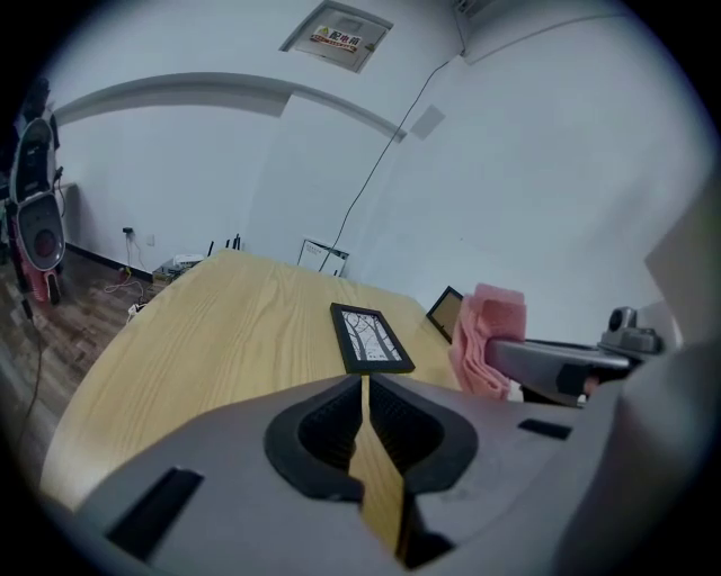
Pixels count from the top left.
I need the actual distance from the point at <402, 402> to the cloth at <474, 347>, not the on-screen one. 8.7 cm.
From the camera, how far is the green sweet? Not in view.
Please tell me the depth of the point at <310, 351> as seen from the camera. 21.7 cm.
